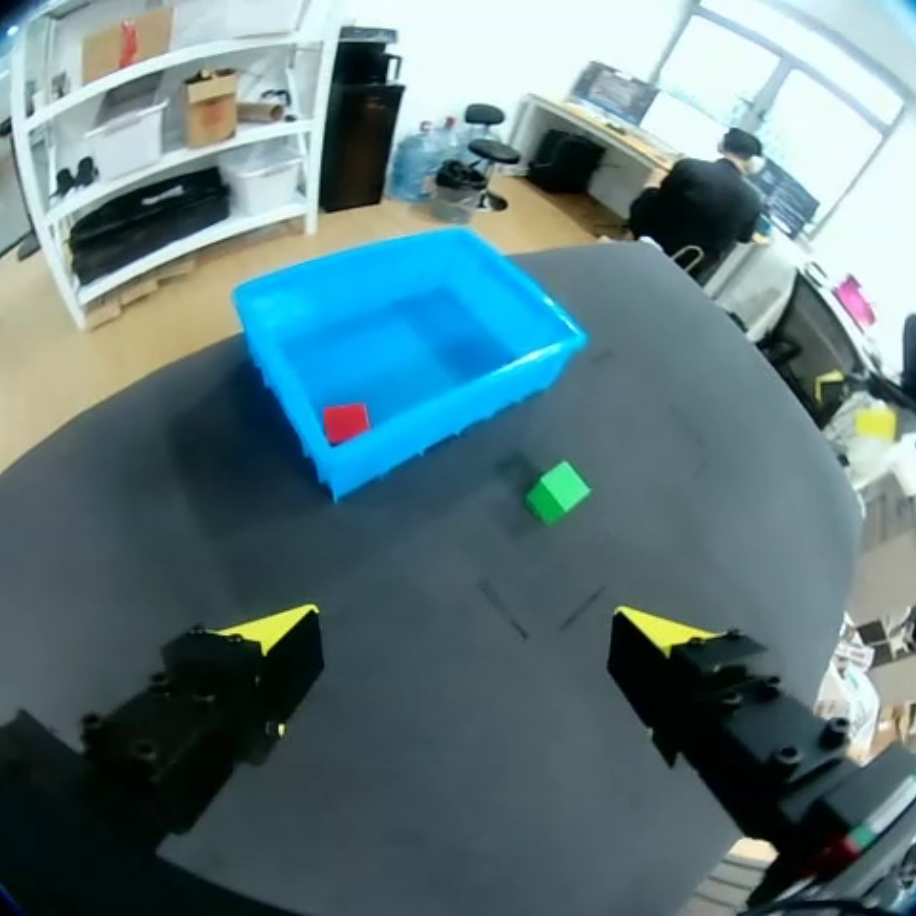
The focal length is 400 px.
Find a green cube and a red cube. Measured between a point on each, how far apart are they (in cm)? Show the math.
Green cube: at (556, 495), depth ≈ 27.4 cm
Red cube: at (346, 420), depth ≈ 25.3 cm
Difference across the image ≈ 14.9 cm
Depth difference = 27.4 − 25.3 = 2.1 cm
Straight-line distance = √(difference across the image² + depth difference²) = √(14.9² + 2.1²) = 15.0 cm
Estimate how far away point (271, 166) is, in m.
1.10
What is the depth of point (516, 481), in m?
0.30
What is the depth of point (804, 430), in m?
0.51
